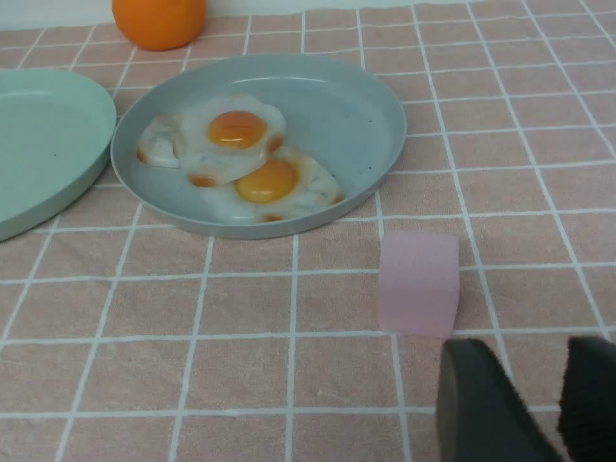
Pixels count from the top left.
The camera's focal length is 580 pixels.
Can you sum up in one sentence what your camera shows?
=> A grey plate with two fried eggs that look like toys sits on a tiled surface, with a pale pink block, part of a green plate and a rounded orange object around it.
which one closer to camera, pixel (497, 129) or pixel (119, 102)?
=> Pixel (497, 129)
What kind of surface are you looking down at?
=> Pinkish-beige tiles with pale grout lines
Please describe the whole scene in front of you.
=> I see a tiled surface with a round grey plate holding two fried eggs, which look like toys. A pale pink block sits nearer to me and to the right of the plate, while part of a light green plate is at the left edge and a rounded orange object is at the top. The dark tips of my gripper show at the bottom right.
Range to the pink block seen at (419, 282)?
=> 10.1 in
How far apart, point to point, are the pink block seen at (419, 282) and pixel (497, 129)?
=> 6.7 in
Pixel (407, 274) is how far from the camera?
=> 10.3 in
